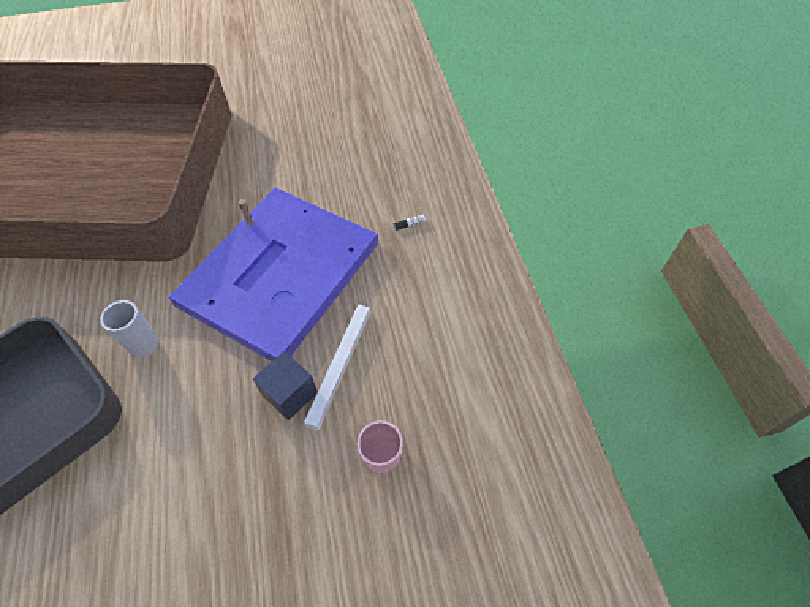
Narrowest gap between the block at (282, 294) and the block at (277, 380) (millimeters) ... 9 millimetres
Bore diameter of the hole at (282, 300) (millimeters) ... 27 millimetres
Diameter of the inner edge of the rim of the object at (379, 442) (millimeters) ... 40 millimetres
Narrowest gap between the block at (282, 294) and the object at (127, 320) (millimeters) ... 40 millimetres
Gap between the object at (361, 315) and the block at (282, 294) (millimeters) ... 35 millimetres
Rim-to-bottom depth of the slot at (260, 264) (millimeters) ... 9 millimetres
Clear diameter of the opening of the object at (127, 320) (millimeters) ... 34 millimetres
